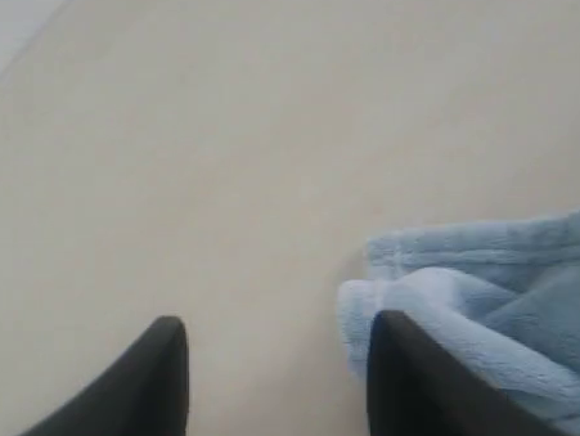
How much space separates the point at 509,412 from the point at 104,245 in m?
0.454

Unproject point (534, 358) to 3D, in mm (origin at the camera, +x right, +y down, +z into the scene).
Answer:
(95, 55, 251)

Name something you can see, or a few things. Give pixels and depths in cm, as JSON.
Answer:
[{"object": "light-blue towel", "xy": [563, 313], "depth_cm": 26.3}, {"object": "beige table", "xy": [256, 133], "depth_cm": 44.1}]

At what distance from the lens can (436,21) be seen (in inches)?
15.10

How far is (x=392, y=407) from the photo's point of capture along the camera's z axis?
0.336 ft

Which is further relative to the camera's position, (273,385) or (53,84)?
(53,84)

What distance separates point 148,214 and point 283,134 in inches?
5.08

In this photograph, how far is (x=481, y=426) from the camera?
3.04 inches

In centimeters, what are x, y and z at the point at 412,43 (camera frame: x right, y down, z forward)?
(7.4, -10.6, 38.9)

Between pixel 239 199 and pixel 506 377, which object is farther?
pixel 239 199

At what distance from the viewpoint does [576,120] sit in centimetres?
32.0

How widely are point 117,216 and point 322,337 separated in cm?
22.0

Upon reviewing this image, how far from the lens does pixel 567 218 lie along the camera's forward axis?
0.296m

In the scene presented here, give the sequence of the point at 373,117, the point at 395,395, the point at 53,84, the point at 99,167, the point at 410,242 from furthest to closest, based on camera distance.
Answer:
the point at 53,84 → the point at 99,167 → the point at 373,117 → the point at 410,242 → the point at 395,395

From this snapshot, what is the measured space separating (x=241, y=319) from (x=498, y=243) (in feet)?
0.553

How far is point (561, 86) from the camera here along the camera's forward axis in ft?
1.079

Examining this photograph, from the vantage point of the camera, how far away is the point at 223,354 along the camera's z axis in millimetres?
402

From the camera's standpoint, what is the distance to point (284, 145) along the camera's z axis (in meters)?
0.423
